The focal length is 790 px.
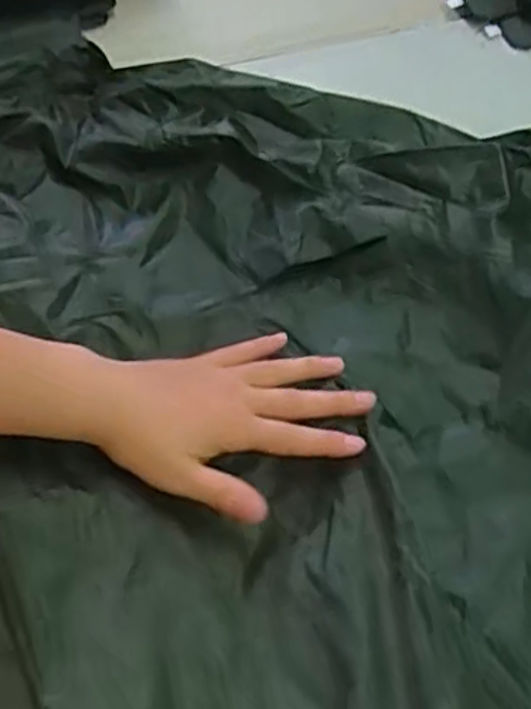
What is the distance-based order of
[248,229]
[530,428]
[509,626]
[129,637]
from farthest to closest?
[248,229], [530,428], [509,626], [129,637]

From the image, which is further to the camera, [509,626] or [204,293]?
[204,293]

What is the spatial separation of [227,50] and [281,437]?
0.393 m

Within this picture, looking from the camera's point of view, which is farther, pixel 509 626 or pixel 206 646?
pixel 509 626

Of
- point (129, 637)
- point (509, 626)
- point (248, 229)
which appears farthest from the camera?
point (248, 229)

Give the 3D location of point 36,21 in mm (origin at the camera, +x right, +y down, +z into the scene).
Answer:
(-191, -277, 649)

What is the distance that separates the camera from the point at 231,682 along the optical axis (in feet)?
1.313

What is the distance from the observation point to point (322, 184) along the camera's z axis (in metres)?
0.568

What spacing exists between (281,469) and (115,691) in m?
0.151

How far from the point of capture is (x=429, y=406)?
1.670 ft

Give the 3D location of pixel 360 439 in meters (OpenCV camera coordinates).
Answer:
(0.055, 0.049, 0.461)

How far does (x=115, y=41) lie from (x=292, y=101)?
0.177 m

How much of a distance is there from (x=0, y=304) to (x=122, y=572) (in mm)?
184

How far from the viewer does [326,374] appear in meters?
0.491

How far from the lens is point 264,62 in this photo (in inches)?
26.43

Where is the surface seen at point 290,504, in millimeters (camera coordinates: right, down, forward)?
(15, 87, 459)

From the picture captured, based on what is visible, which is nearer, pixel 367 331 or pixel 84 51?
pixel 367 331

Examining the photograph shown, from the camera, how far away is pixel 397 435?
0.494 m

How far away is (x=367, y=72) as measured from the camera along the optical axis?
0.676 m

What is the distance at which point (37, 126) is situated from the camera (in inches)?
22.67

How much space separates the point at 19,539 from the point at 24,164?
0.287m

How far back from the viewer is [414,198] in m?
0.557

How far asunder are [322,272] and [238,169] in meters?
0.100
